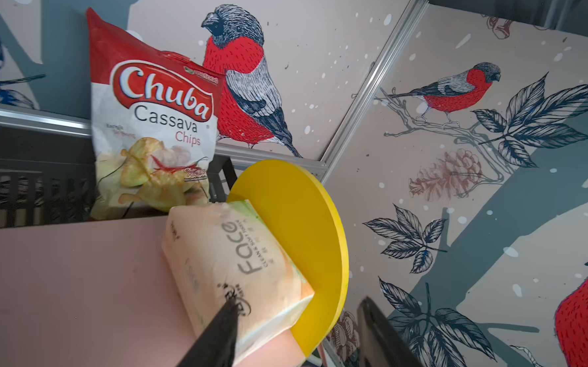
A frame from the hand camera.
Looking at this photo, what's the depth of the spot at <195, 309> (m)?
0.184 m
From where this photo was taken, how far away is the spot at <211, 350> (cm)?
6.9 cm
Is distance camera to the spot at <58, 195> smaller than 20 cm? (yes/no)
no
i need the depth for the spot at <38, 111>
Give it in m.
0.282 m
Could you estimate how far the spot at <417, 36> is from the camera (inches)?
24.0 in
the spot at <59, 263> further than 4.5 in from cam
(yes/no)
yes
